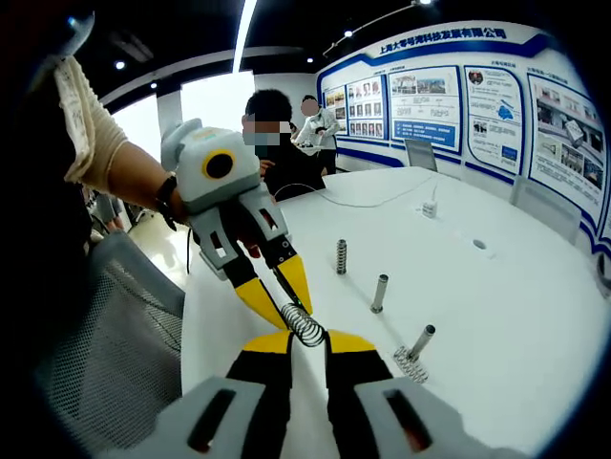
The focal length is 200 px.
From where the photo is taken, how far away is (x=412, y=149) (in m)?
1.68

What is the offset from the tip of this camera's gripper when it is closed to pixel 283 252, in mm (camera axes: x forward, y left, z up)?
(37, 26, 48)

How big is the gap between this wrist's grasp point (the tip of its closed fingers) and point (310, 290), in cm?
16.7

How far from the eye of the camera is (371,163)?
3.15 m

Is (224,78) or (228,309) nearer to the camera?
(228,309)

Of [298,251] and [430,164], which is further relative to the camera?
[430,164]

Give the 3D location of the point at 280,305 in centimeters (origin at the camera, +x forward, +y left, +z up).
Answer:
(26.8, 4.1, -9.7)

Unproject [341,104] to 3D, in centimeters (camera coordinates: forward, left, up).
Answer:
(331.8, -62.2, 259.5)

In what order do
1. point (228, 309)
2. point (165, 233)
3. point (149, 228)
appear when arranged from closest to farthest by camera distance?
point (228, 309) → point (165, 233) → point (149, 228)

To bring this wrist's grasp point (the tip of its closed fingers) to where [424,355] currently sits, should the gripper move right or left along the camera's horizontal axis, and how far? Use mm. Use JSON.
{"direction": "right", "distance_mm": 129}

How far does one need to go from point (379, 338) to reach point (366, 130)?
3472mm

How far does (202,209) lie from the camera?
163mm

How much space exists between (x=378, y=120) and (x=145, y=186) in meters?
3.25

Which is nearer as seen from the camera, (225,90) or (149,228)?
(149,228)

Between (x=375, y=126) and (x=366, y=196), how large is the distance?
278.8 cm

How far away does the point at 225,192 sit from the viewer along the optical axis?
165 millimetres

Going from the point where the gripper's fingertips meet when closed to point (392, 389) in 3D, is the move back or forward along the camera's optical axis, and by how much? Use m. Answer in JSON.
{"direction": "back", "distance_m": 0.079}

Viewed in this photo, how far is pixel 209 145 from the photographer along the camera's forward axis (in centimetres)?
12.5

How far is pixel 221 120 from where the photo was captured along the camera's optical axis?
11.348 ft

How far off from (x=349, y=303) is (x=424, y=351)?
0.12m

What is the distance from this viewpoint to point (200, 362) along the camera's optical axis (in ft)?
0.60

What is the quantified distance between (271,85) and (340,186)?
14.328ft

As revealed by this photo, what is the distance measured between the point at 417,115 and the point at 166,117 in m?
4.62

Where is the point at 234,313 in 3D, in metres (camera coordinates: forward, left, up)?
(0.257, 0.107, -0.109)

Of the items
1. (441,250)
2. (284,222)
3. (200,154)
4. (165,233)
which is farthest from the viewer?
(165,233)

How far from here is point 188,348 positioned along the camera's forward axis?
19.8 cm

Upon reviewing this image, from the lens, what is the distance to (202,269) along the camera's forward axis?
0.35 metres
